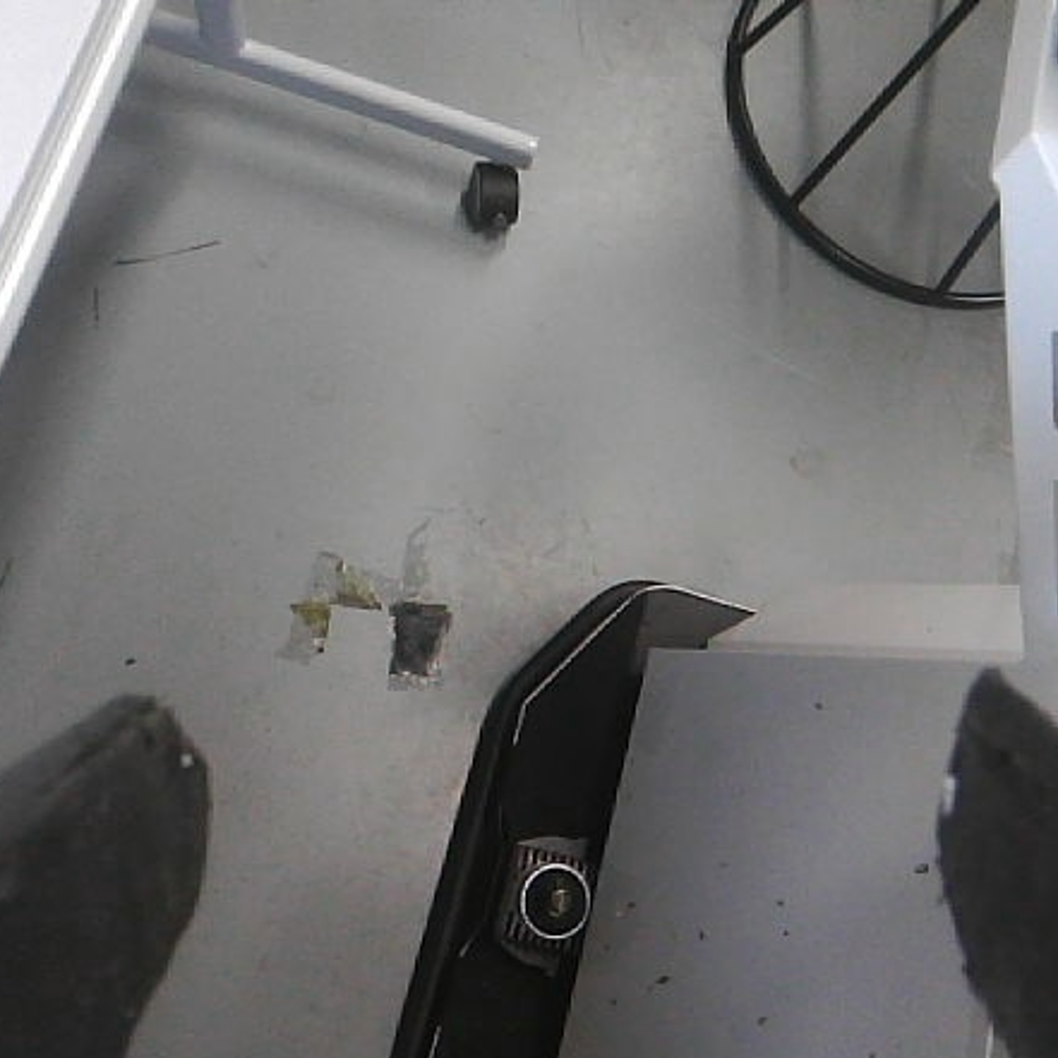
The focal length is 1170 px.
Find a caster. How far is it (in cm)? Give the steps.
Location: (495, 197)
Edge pixels: (484, 232), (496, 164)
Size in the image = √((496 - 484)² + (232 - 164)²) = 69 px
Real size ≈ 6.1 cm
Distance = focal length × real size / size in the image = 1170 × 6.1 / 69 = 103.4 cm
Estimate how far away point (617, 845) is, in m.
0.918
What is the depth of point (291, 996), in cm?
94.1
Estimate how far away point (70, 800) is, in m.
0.091
